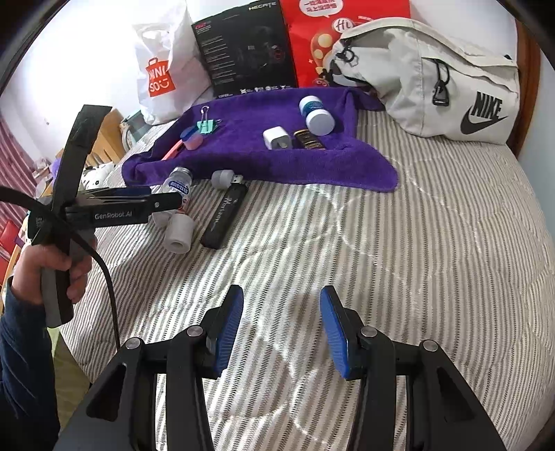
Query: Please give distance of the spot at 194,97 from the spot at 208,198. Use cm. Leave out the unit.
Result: 36.6
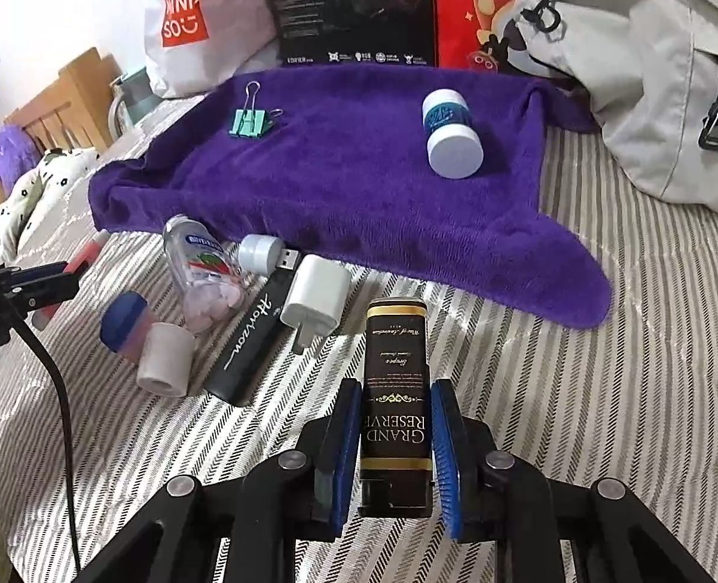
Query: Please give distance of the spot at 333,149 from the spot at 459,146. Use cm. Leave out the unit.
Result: 10.7
